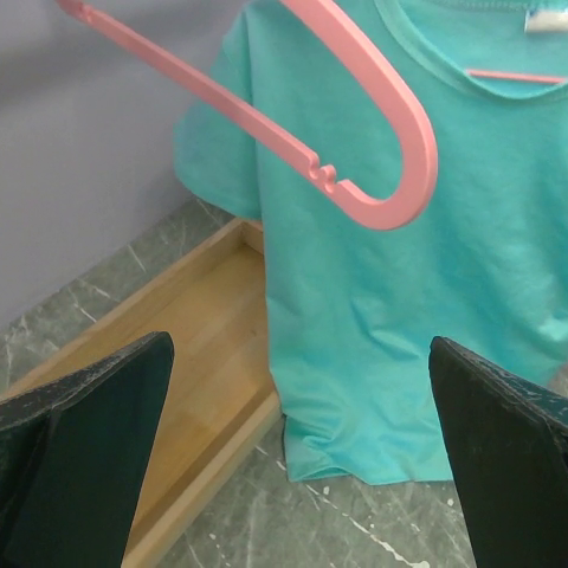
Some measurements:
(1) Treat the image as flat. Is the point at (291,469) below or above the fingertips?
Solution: Below
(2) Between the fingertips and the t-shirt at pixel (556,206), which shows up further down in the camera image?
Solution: The fingertips
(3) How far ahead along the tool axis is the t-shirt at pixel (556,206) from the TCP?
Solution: 0.194 m
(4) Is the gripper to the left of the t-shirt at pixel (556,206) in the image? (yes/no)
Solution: Yes
